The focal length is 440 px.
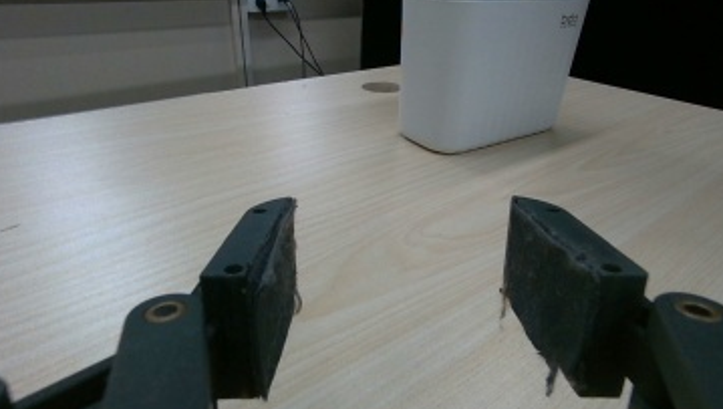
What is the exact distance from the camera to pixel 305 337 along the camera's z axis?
0.171 meters

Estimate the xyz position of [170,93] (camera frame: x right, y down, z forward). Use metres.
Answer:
(-0.618, -0.358, 1.410)

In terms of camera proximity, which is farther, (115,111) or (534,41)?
(115,111)

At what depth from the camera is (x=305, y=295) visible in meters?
0.192

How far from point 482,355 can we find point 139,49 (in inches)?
56.37

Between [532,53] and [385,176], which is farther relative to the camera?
[532,53]

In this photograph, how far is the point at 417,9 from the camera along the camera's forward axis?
29.7 cm

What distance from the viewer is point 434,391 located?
0.151 m

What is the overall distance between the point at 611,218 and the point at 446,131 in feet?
0.407

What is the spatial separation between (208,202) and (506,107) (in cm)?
23.0

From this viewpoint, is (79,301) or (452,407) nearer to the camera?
(452,407)

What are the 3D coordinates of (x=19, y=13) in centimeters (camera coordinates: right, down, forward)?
(-86.6, -48.5, 110.1)

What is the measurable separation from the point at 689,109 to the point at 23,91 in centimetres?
146.7

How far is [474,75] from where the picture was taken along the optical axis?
30.2cm

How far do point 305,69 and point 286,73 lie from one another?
77 mm

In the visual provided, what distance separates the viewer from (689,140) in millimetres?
378

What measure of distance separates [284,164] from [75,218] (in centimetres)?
12.9

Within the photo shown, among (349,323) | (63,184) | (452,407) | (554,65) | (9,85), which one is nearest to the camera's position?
(452,407)

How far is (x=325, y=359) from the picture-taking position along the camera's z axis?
16.2cm

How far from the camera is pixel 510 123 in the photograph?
348 millimetres

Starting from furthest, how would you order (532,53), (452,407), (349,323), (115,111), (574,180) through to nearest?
(115,111), (532,53), (574,180), (349,323), (452,407)

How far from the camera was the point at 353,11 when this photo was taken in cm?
167.3

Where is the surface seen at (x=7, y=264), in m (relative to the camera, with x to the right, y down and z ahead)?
(-0.164, 0.028, 0.203)
